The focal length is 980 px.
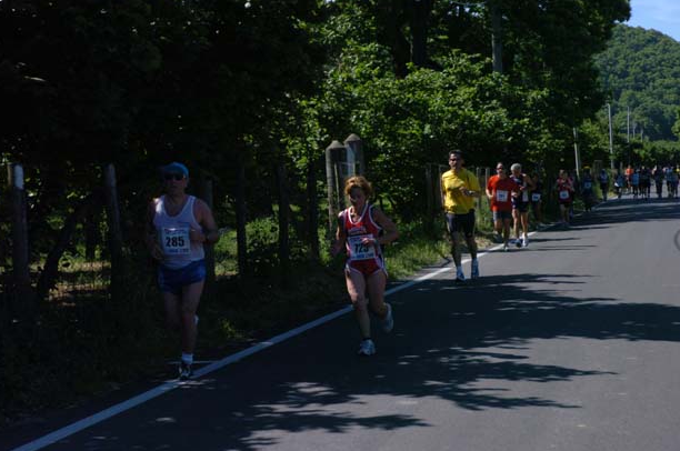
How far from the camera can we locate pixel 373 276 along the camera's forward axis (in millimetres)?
8710

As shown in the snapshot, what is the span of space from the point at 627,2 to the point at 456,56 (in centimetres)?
1671

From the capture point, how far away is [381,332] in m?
9.59

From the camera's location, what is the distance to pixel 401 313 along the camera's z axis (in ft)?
35.9

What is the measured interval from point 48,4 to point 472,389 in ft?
14.3

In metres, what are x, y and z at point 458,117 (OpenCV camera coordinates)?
(3.40, -3.11, 28.17)

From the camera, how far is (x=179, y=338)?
9.38 meters

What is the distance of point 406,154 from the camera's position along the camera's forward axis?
78.8ft

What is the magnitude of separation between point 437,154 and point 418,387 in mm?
20283

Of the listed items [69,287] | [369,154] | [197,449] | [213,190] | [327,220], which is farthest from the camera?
[369,154]

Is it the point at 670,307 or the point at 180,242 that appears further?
the point at 670,307

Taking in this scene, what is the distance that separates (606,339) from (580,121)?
29.8 m

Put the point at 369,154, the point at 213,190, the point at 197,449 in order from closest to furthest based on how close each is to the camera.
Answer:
the point at 197,449, the point at 213,190, the point at 369,154

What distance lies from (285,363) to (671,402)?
3137mm

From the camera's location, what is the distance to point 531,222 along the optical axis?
3056 cm

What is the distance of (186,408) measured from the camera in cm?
654

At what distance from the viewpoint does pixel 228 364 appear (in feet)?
26.7

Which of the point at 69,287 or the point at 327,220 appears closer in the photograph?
the point at 69,287

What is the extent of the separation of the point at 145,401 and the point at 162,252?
4.41 ft

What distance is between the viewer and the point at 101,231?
35.0 ft

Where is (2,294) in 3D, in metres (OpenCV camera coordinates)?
(-2.78, 0.57, 8.10)

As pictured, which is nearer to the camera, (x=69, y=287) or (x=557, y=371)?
(x=557, y=371)

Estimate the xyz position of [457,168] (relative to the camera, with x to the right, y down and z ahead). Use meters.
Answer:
(1.76, -0.86, 14.70)
